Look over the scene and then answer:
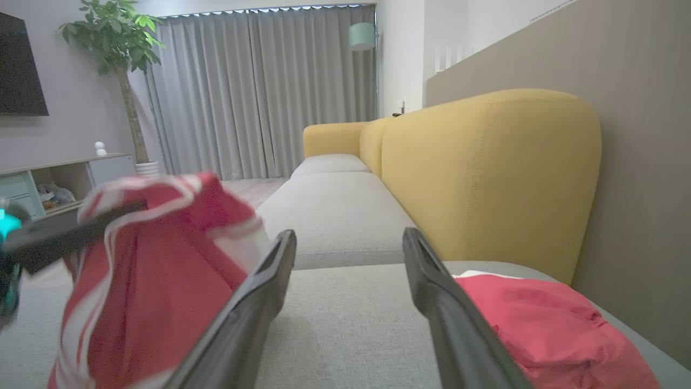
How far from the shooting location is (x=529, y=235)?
1.861ft

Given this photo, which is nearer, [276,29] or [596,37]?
[596,37]

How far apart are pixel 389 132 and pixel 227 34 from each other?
308.6 centimetres

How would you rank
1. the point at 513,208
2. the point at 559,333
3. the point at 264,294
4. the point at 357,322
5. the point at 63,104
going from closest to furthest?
the point at 264,294, the point at 559,333, the point at 357,322, the point at 513,208, the point at 63,104

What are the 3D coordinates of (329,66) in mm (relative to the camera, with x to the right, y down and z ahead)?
(-210, -1913, 3394)

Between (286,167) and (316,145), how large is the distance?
3.184 feet

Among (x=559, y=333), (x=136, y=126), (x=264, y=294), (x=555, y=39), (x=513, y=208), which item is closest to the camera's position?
(x=264, y=294)

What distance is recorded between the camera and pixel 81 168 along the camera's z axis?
6.986 feet

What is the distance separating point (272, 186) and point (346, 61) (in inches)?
73.11

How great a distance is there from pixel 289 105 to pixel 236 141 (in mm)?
870

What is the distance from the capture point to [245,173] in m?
3.718

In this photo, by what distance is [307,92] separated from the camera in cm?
346.9

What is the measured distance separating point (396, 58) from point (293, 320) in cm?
256.9

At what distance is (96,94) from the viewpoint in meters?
2.607

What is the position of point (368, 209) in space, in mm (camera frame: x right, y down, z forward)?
(73, -21, 841)

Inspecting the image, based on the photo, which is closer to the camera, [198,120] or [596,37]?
[596,37]

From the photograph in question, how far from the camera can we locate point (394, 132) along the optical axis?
129.0cm

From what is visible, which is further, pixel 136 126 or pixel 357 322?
pixel 136 126

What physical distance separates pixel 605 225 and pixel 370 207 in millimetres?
579

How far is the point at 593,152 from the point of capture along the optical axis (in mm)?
533

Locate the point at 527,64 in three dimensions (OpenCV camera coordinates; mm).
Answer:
(550, -460, 787)

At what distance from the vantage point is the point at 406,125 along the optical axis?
109.8cm

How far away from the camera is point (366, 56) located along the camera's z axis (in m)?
3.383
